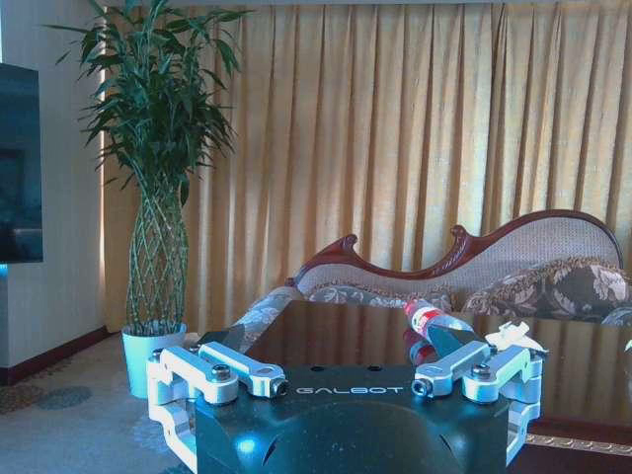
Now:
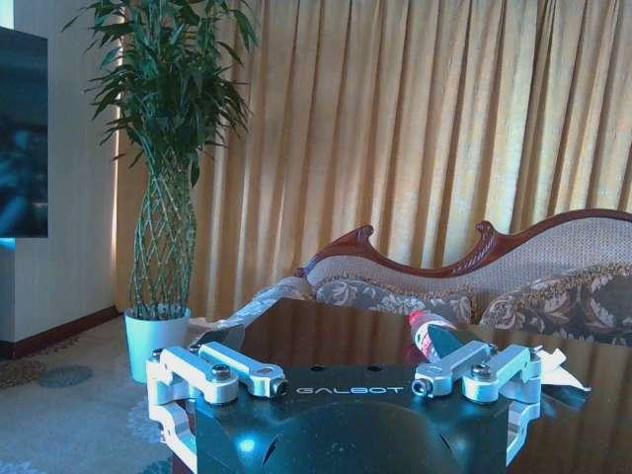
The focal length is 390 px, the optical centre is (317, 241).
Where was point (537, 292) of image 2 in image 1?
[508, 287]
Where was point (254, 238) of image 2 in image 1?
[242, 252]
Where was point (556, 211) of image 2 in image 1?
[520, 213]
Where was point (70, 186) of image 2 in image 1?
[59, 210]
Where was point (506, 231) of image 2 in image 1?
[477, 233]
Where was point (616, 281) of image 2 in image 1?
[575, 273]
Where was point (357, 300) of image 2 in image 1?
[348, 304]
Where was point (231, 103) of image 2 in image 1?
[217, 125]
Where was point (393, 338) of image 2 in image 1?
[390, 324]
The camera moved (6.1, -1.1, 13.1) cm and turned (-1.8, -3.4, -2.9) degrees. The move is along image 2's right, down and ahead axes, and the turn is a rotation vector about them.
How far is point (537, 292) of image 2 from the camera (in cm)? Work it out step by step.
In image 1: (508, 287)
Lens distortion: small
Corrected for the turn = (508, 287) rotated by (1.8, 3.4, 2.9) degrees = (534, 286)
Shift in y = 286 - 292 = -6 px, too small to triangulate
Depth by eye ≈ 160.1 cm
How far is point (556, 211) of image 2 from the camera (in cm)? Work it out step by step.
In image 1: (520, 213)
Lens distortion: small
Corrected for the turn = (520, 213) rotated by (1.8, 3.4, 2.9) degrees = (552, 211)
Shift in x = 552 - 556 = -4 px, too small to triangulate
Depth by eye ≈ 227.9 cm
